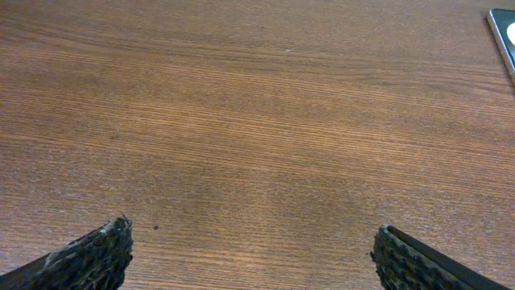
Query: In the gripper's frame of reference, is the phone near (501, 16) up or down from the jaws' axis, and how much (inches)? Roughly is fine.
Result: 3 up
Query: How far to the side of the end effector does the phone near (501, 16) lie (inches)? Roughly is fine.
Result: 11 to the right
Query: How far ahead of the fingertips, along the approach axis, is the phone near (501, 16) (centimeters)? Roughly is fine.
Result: 26
